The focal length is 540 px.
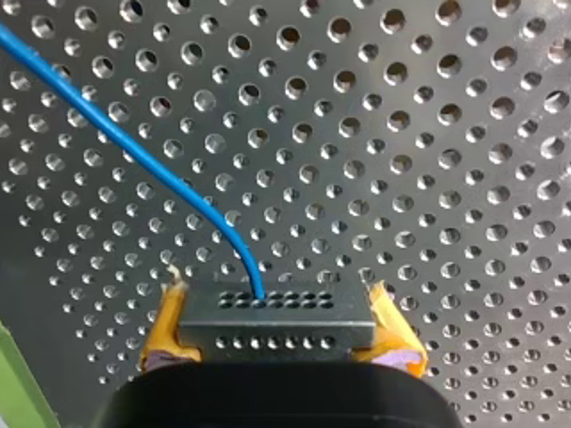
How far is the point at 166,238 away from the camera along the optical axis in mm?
272

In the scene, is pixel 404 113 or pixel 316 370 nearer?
pixel 316 370

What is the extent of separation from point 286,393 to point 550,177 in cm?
19.6

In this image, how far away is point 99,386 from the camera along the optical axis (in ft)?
1.116

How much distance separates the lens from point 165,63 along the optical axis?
0.225 m

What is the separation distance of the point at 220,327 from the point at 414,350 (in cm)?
4.1

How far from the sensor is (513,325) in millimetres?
278

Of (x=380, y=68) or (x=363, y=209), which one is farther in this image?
(x=363, y=209)

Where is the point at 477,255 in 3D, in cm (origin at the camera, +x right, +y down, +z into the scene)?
(9.1, 2.0, 25.9)

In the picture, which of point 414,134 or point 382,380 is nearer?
point 382,380

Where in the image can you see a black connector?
(277,330)

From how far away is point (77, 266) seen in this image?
0.947 feet

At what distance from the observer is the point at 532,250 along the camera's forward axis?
0.254 metres

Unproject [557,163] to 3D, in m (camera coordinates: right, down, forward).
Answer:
(0.113, -0.021, 0.231)

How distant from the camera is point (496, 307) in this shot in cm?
27.3

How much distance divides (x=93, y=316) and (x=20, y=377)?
8.4 cm

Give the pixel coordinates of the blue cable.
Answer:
[125,141]

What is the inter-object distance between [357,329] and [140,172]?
0.171 meters

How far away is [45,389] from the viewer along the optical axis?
349mm
